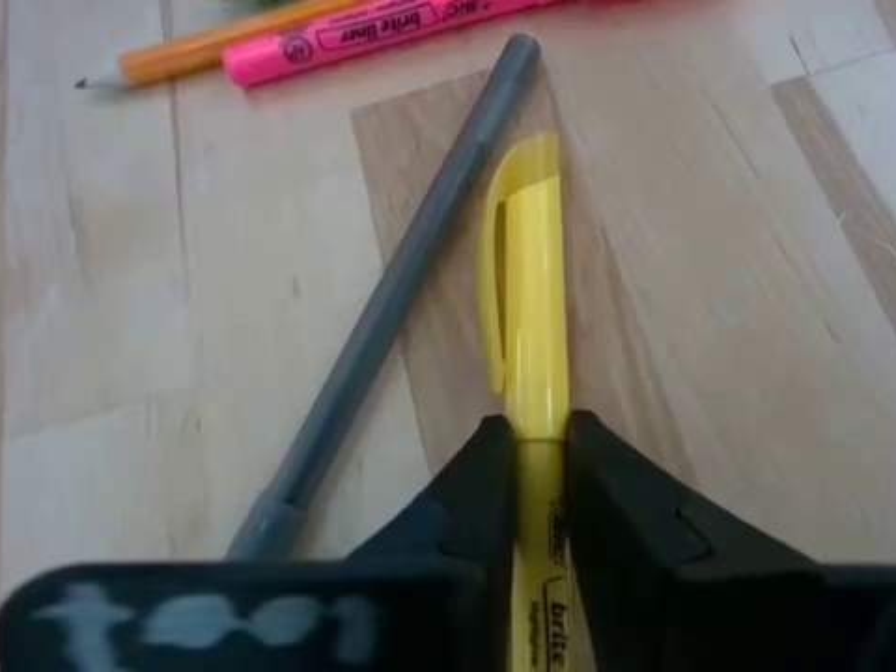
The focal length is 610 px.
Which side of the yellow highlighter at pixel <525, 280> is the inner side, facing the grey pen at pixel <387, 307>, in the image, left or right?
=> left
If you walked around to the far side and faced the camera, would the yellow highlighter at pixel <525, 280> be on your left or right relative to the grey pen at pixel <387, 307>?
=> left
